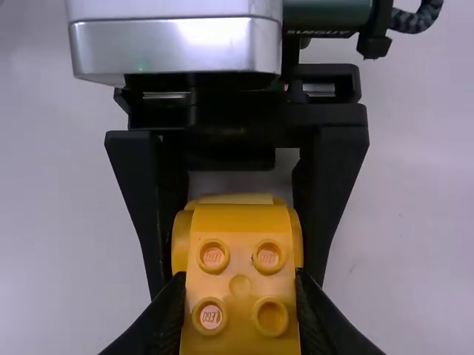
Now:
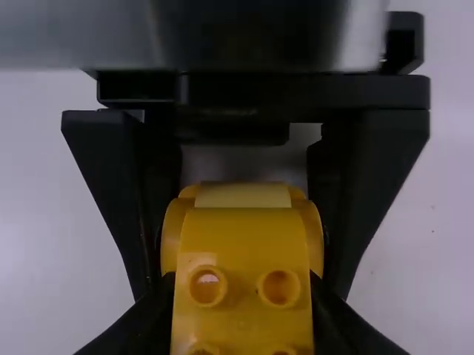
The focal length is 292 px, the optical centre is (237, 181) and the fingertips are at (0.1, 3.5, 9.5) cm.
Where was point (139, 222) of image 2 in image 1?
[156, 214]
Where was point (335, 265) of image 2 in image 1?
[311, 252]
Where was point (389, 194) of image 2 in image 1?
[344, 191]
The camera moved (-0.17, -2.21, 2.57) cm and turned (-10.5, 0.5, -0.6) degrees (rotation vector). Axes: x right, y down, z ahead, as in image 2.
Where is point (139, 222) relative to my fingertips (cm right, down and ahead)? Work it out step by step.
Same point in image 1: (156, 214)
Lens distortion: small
Without the rotation = (156, 214) rotated by (10.5, -0.5, 0.6) degrees = (153, 159)
Shift in y = 159 - 222 = -63 px
Pixels from centre = 159 - 181 = -22 px
Depth = (focal length * move down - pixels from centre * move ahead) / shift = (292 * (-2.21) - (-22) * 2.57) / (-63) = (-645.32 - (-56.54)) / (-63) = -588.78 / (-63) = 9.3 cm
Right of the camera = (x - centre x) * depth / focal length = (139 - 237) * 9.3 / 292 = -3.1 cm
Down from the camera = (y - centre y) * depth / focal length = (222 - 181) * 9.3 / 292 = 1.3 cm
From the fingertips = (right, down, depth) - fingertips = (-3.1, 1.3, 9.3) - (0.1, 3.5, 9.5) = (-3.2, -2.2, -0.2) cm
Is that point where the fingertips would close? no
